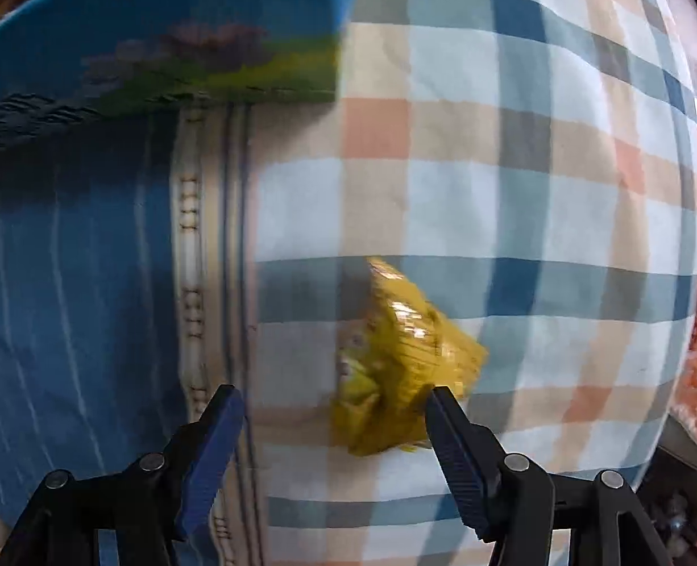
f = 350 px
**Question:** am i right that the spot at pixel (78, 364) is further from camera than the spot at pixel (432, 515)
**Answer:** no

**Question:** The spot at pixel (269, 485) is how far from the camera (centimetres)?
**Answer:** 18.3

**Question:** Would you say the spot at pixel (576, 174) sits under 23 cm away from the camera?
**Answer:** yes

**Question:** Which is the more distant of the spot at pixel (294, 379) and the spot at pixel (589, 491)?
**Answer:** spot at pixel (294, 379)

**Question:** Is distance camera to the spot at pixel (286, 363) smaller than 34 cm?
**Answer:** yes

